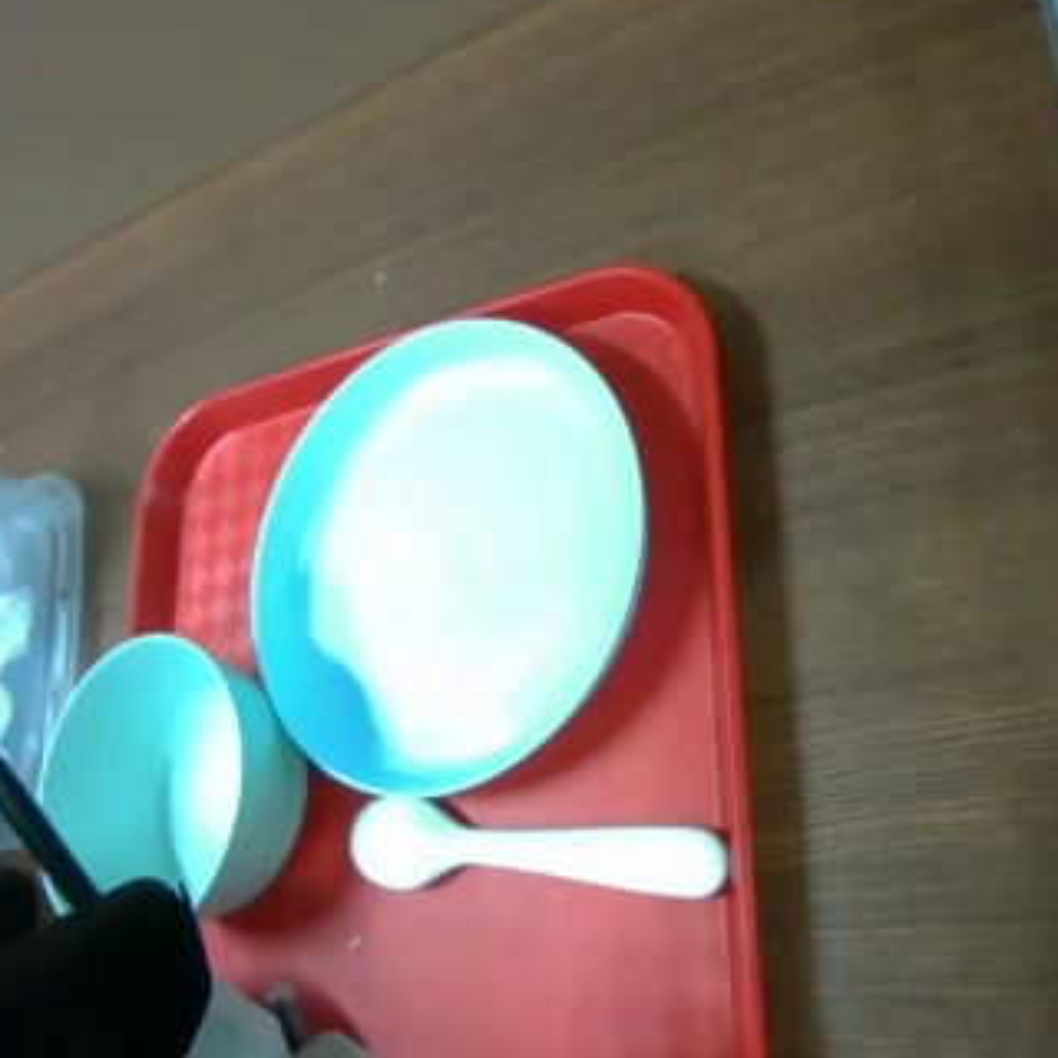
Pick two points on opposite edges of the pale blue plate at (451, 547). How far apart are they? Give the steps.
Actual size ≈ 18.3 cm
Edge pixels: (447, 325), (447, 791)
Size in pixels = 791 − 325 = 466 px
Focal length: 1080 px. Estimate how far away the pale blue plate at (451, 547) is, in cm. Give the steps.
Distance = focal length × actual size / size in pixels = 1080 × 18.3 / 466 = 42.4 cm
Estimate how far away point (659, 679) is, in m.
0.372
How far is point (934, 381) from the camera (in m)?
0.356
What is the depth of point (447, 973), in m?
0.383
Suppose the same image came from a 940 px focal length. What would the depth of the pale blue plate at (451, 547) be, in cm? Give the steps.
Distance = focal length × actual size / size in pixels = 940 × 18.3 / 466 = 36.9 cm
